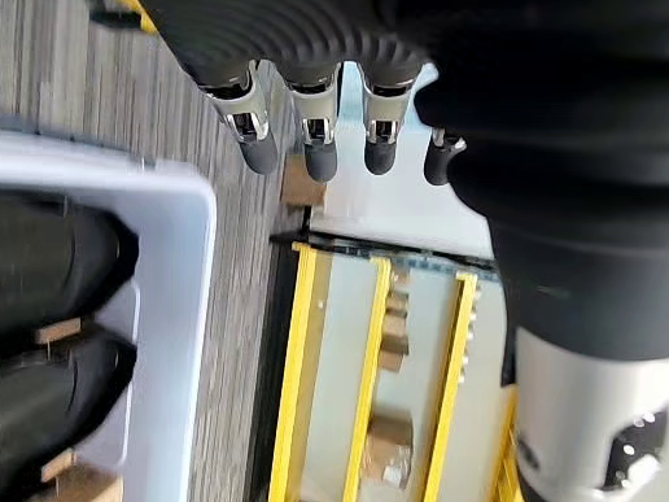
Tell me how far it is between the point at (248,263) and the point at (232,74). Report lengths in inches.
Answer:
My estimate is 57.3 inches.
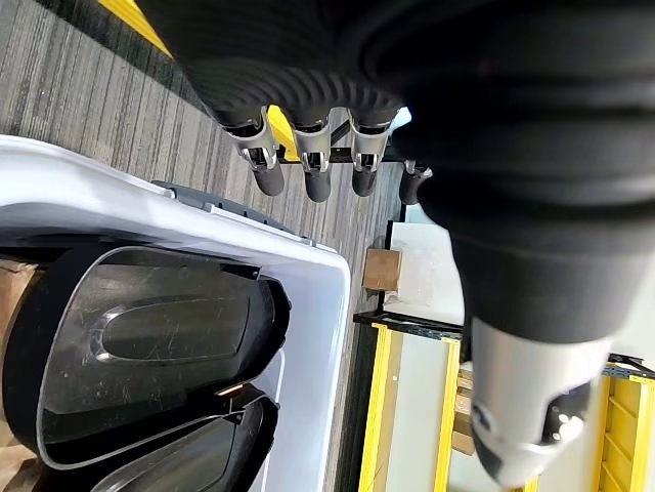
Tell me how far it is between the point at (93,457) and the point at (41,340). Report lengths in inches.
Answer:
My estimate is 3.3 inches.
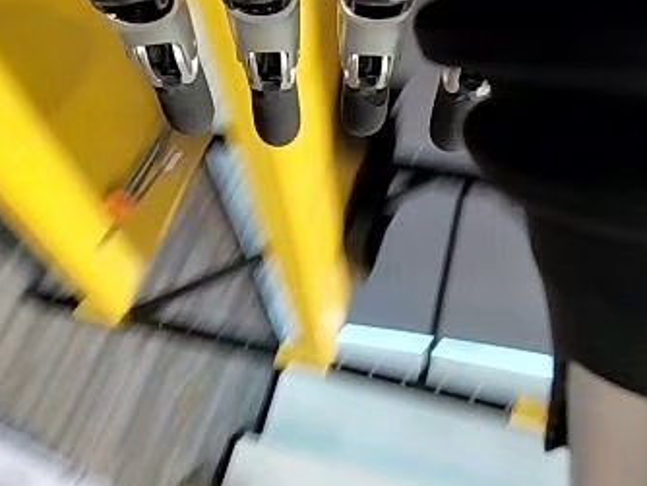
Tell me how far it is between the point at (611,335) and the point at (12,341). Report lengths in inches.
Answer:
My estimate is 45.8 inches.
